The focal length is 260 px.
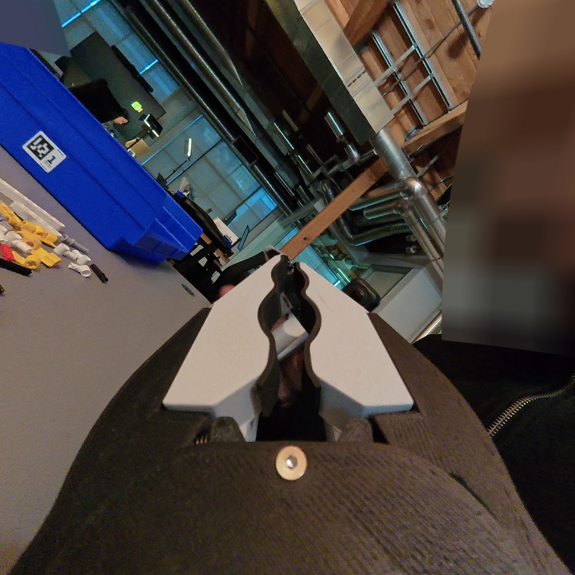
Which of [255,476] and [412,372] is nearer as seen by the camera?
[255,476]

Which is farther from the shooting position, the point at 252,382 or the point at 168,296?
the point at 168,296

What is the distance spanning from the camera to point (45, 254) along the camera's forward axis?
20.5 cm

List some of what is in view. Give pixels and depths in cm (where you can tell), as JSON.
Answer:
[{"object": "dark pin", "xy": [289, 262]}, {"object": "grey table", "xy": [70, 345], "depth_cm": 15.9}, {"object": "blue bin", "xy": [87, 178], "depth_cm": 32.2}]

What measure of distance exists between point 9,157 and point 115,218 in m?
0.129

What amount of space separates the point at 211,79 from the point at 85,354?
19.109 feet

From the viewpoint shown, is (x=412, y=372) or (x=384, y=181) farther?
(x=384, y=181)

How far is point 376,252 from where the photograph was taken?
4385 mm

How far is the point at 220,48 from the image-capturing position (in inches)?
152.01

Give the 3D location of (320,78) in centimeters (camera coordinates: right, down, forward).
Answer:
(32.9, -201.0, 248.0)

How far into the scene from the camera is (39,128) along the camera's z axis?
31.6 cm

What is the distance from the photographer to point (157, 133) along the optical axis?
3409mm

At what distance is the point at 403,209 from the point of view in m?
2.679

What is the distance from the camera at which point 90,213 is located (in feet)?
1.068

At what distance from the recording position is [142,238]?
33.6 cm

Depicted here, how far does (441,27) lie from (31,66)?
124.36 inches

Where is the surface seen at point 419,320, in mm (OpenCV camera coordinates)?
(1650, 409, 3145)

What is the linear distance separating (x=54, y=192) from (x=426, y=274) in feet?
11.339
